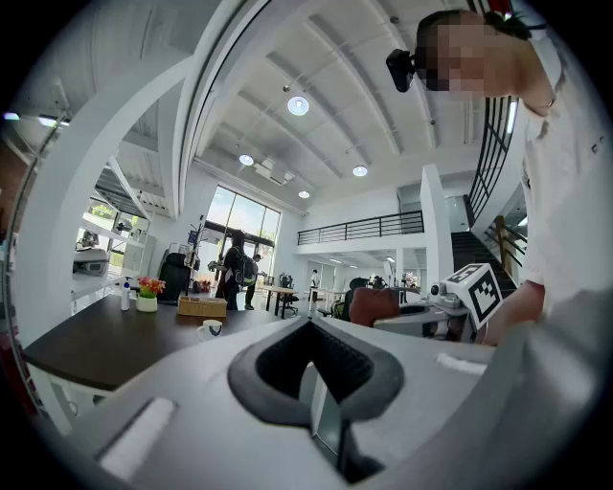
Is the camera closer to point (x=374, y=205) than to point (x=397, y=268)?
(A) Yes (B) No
(B)
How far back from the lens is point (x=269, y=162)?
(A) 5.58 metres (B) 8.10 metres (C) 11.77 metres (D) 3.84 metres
(A)
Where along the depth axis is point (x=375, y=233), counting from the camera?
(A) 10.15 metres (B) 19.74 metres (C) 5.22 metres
(C)
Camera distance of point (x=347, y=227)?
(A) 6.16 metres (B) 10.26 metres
(A)
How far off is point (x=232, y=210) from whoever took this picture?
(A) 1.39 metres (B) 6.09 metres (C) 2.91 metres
(B)
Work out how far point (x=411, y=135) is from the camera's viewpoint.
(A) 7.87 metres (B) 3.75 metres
(B)
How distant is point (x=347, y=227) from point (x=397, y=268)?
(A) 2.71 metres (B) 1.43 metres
(A)
